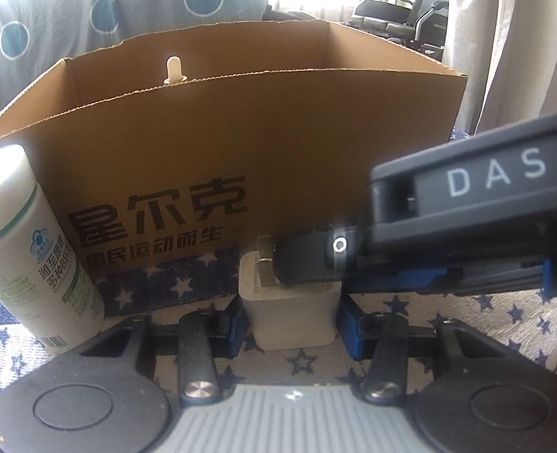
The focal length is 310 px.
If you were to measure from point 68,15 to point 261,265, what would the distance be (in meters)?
1.87

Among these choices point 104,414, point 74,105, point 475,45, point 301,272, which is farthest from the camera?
point 475,45

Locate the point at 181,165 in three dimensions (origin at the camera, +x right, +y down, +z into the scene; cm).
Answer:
(-5.2, -3.2, 16.0)

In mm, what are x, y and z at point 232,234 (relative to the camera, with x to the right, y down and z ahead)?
(-31, 5, 210)

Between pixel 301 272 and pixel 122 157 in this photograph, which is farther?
pixel 122 157

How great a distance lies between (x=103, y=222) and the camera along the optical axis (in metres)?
0.16

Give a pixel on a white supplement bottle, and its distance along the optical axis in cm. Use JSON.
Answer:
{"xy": [26, 259], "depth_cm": 10.5}

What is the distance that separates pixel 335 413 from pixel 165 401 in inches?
1.41

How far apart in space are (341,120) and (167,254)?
0.14 metres

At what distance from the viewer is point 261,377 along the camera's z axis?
0.15m

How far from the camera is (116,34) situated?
129.2 centimetres

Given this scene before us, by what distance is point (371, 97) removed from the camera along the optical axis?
0.544 feet

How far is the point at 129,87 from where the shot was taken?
0.30 metres

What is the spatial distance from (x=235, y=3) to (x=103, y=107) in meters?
1.80

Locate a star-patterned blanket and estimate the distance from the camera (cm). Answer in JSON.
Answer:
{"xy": [457, 309], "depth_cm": 17.7}

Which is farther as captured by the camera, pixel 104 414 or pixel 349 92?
pixel 349 92

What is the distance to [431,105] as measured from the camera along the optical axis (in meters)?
0.18

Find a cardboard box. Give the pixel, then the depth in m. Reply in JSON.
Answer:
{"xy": [247, 142], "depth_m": 0.163}

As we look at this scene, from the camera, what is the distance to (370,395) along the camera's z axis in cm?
6.0

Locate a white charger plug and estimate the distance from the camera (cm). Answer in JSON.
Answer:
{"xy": [292, 309], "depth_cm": 12.8}

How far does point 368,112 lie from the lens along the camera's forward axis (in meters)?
0.17
